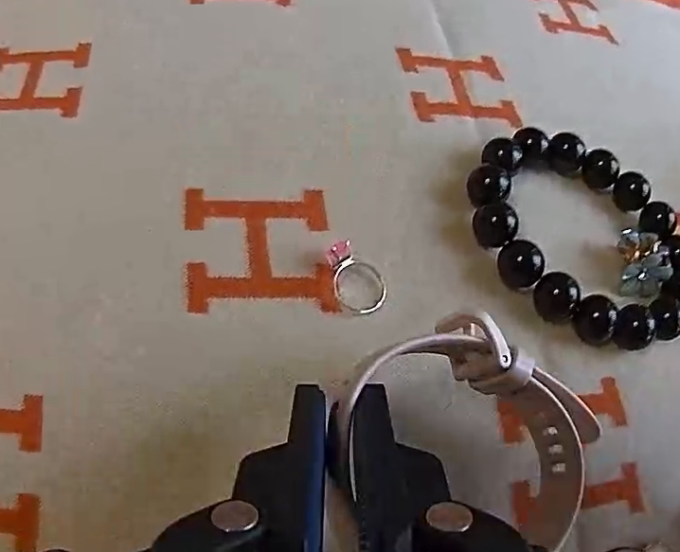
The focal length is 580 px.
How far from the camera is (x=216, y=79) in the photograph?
0.21 metres

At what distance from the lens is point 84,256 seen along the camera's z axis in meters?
0.17

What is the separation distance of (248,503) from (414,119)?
166mm

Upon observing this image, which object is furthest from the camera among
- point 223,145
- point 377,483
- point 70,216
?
point 223,145

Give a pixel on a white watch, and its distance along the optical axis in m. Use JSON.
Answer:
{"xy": [563, 464], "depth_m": 0.144}

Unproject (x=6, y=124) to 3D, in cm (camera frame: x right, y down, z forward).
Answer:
(-12.5, -5.6, 18.8)

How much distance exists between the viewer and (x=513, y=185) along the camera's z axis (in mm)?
206

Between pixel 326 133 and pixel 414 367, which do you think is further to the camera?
pixel 326 133

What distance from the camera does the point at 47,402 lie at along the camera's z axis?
0.14m

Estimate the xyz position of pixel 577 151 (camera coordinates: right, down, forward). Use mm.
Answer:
(91, -47, 206)

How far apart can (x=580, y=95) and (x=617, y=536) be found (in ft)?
0.61

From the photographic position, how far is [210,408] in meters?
0.15

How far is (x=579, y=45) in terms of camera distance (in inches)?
10.30

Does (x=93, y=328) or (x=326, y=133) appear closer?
(x=93, y=328)

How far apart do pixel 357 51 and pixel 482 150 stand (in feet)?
0.22

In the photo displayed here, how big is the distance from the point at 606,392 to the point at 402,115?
0.408 ft

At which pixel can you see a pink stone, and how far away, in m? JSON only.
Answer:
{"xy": [359, 284], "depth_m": 0.177}

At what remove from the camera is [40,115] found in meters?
0.19

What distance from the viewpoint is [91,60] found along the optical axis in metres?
0.21

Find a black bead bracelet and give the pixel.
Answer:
[579,232]
